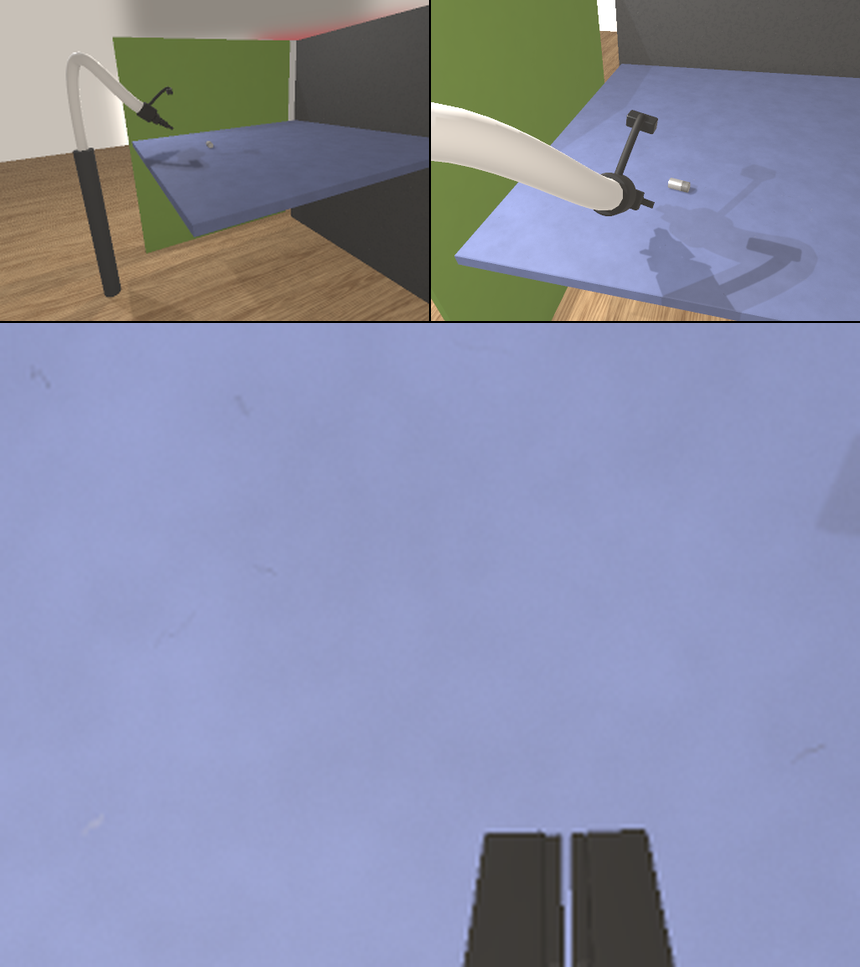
Prompt: Would the spot at pixel (834, 930) be farther from the viewpoint than the spot at pixel (294, 375)? True or false?
Response: False.

Prompt: Please tell me the depth of the spot at pixel (428, 757) as seen from the camera.
Response: 0.260 metres.

Prompt: Camera-to-spot at pixel (481, 807) range?
Response: 0.255 metres.

Prompt: Give me the depth of the spot at pixel (474, 757).
Response: 0.257 metres.

Prompt: The spot at pixel (282, 523) is how far from the camera?
Response: 0.280 metres.

Prompt: From the spot at pixel (481, 807), how far is the spot at pixel (282, 523)?
Response: 0.077 metres.

Prompt: What's the spatial distance between the spot at pixel (474, 757) and the spot at pixel (294, 375)?
Response: 0.094 metres.

